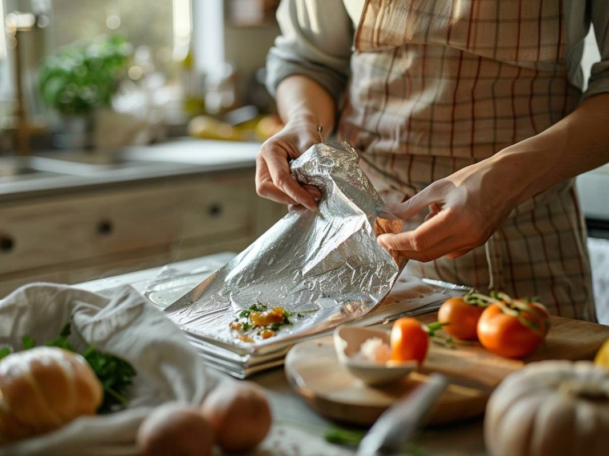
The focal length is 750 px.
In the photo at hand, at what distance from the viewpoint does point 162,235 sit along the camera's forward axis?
2.11m

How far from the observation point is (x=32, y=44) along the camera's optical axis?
248 cm

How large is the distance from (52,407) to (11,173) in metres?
1.79

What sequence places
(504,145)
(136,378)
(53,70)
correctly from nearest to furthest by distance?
(136,378), (504,145), (53,70)

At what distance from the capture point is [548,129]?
3.52ft

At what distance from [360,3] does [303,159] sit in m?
0.33

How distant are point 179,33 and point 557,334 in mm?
2425

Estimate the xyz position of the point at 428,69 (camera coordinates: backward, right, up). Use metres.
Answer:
(-1.24, 0.20, 0.26)

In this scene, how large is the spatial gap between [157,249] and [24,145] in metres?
0.59

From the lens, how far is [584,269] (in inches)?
50.8

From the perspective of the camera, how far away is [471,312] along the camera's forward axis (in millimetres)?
869

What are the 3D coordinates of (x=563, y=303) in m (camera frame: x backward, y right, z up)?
(-1.26, 0.43, -0.13)

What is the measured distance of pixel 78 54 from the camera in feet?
8.04

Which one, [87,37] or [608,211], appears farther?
[87,37]

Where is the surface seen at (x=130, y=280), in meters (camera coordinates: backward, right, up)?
(-1.19, -0.28, -0.08)

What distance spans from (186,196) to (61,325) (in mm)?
1288

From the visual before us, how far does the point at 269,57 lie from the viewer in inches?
60.0

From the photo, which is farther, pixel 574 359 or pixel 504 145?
pixel 504 145

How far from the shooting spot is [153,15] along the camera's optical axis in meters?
2.90

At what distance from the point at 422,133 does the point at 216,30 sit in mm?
1969

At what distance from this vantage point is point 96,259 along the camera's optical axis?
6.44 feet

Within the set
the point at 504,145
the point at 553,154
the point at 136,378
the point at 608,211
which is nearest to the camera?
the point at 136,378
